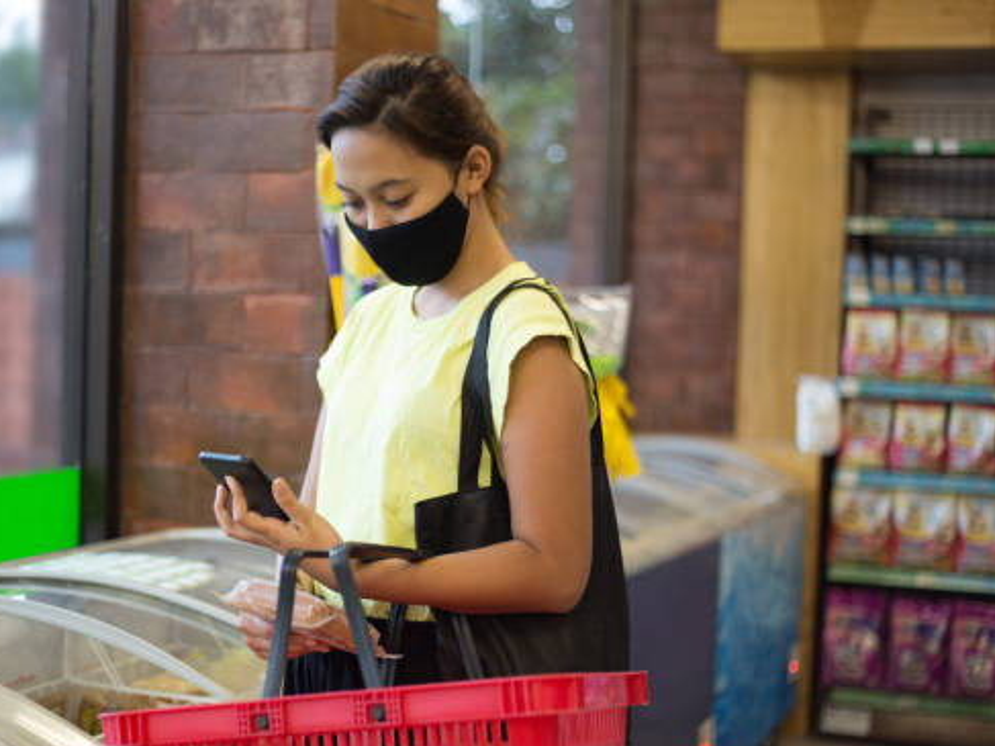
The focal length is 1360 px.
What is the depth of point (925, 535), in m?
4.773
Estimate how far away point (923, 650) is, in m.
4.789
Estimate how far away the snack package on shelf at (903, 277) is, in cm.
478.1
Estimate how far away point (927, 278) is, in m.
4.775
